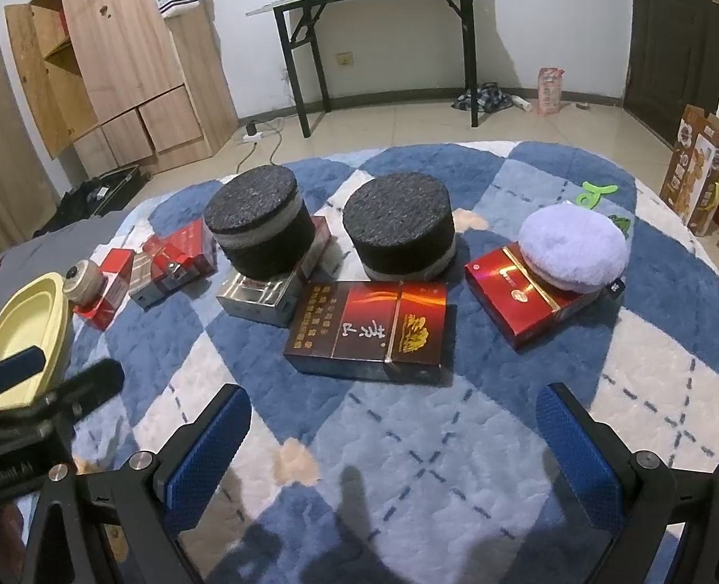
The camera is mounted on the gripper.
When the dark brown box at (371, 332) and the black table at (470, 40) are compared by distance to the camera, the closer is the dark brown box.
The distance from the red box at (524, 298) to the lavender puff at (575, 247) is 4.8 centimetres.
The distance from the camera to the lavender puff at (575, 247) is 18.7 centimetres.
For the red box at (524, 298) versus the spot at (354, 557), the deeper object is the red box at (524, 298).
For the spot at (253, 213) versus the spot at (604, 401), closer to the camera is the spot at (604, 401).
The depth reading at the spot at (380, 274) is 25.5 centimetres.
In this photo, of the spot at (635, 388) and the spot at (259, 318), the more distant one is the spot at (259, 318).
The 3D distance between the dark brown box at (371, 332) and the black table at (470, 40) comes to 153.0 centimetres.
